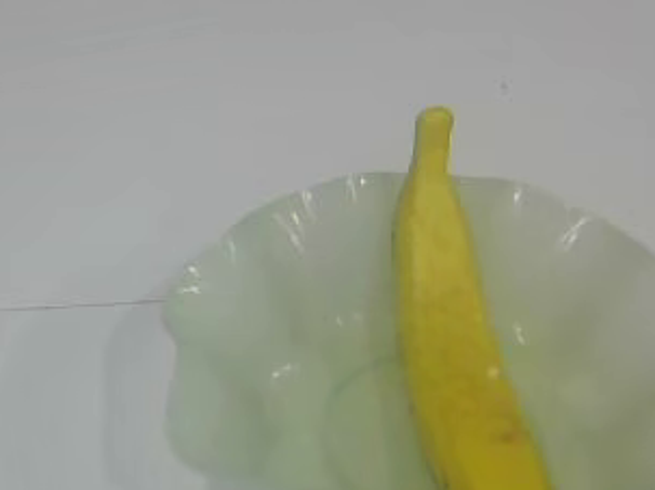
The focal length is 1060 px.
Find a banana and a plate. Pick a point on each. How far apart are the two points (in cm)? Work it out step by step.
Banana: at (463, 370), depth ≈ 42.3 cm
Plate: at (647, 327), depth ≈ 43.5 cm
Difference across the image ≈ 7.8 cm
Depth difference = 43.5 - 42.3 = 1.2 cm
Total distance = √(difference across the image² + depth difference²) = √(7.8² + 1.2²) = 7.9 cm
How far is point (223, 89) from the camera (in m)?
0.612
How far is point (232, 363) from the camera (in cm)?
42.8
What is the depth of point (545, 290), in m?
0.469
